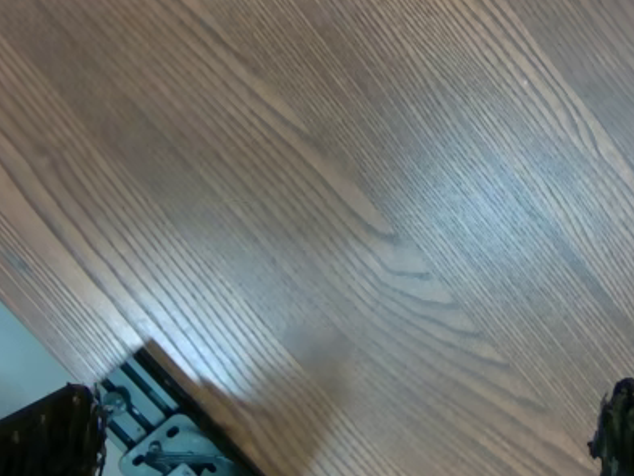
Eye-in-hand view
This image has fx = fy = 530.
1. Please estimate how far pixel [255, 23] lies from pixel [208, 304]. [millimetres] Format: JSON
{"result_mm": 207}
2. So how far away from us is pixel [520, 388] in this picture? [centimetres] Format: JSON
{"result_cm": 39.4}
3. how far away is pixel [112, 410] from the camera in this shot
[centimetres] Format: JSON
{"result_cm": 41.0}
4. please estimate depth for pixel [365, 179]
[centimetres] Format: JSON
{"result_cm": 37.9}
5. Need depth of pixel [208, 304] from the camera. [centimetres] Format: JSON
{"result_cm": 40.5}
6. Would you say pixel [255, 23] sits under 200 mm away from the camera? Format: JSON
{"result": false}
